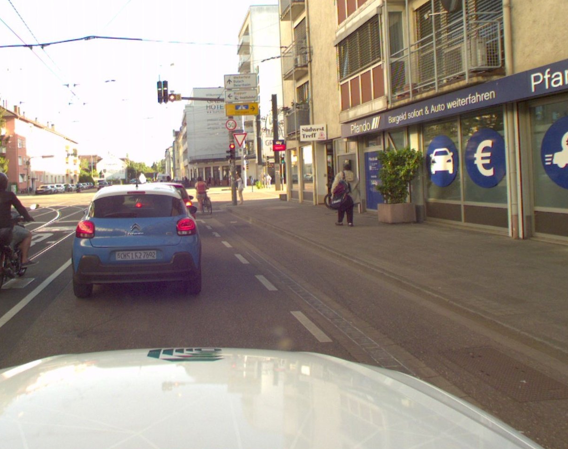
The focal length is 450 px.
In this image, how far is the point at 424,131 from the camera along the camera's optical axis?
12294 millimetres

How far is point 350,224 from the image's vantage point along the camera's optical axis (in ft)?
40.4

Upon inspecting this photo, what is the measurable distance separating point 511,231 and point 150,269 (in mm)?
7049

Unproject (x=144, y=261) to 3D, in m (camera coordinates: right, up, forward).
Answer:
(-1.77, -0.46, 5.47)

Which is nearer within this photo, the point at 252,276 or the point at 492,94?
the point at 252,276

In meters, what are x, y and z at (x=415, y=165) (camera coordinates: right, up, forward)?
(3.00, 1.48, 11.97)

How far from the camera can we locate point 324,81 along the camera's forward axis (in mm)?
17984

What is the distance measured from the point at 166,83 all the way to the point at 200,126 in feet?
168

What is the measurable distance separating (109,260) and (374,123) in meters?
9.77

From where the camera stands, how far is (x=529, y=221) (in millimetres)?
9426

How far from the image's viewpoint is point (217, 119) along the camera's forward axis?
72.4 metres

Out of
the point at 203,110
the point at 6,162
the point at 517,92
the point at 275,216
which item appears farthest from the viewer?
the point at 203,110

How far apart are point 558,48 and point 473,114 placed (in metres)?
3.24

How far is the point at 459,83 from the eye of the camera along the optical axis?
9695 mm

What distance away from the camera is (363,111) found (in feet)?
44.6

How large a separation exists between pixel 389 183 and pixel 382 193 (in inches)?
16.9

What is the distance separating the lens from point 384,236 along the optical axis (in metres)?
10.1

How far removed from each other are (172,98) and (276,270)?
16647 millimetres

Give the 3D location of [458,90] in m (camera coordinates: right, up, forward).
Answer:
(3.33, 2.68, 9.91)

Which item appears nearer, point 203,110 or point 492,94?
point 492,94

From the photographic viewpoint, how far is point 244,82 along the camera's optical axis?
2280 cm

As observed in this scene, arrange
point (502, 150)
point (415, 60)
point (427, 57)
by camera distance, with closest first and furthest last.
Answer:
1. point (502, 150)
2. point (427, 57)
3. point (415, 60)

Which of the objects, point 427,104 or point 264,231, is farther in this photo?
point 264,231
